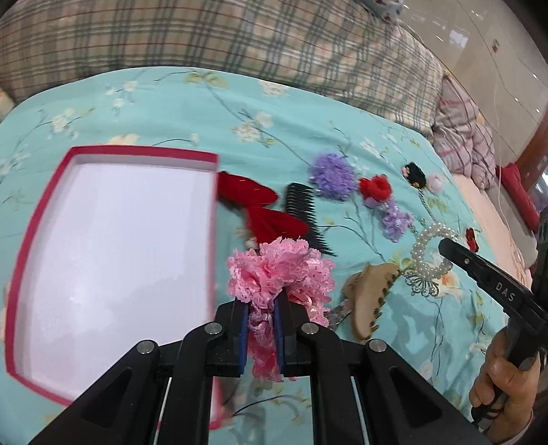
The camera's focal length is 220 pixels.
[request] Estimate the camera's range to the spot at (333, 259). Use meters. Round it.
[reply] 0.27 meters
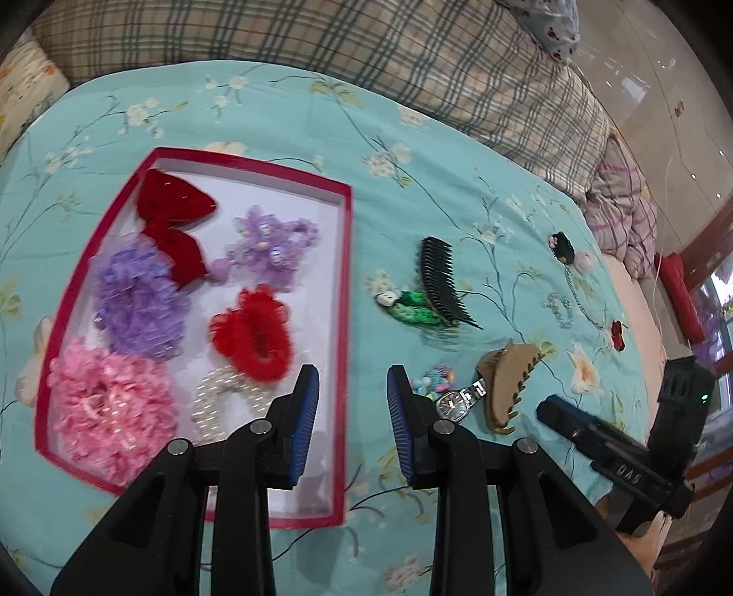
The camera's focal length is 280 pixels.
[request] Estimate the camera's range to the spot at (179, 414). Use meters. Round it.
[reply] 0.15 meters
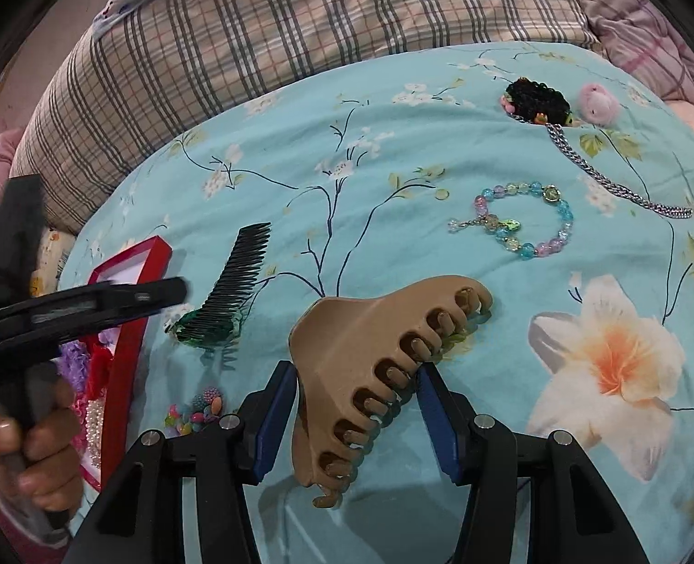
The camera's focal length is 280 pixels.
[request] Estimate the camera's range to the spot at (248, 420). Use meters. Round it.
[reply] 0.08 meters
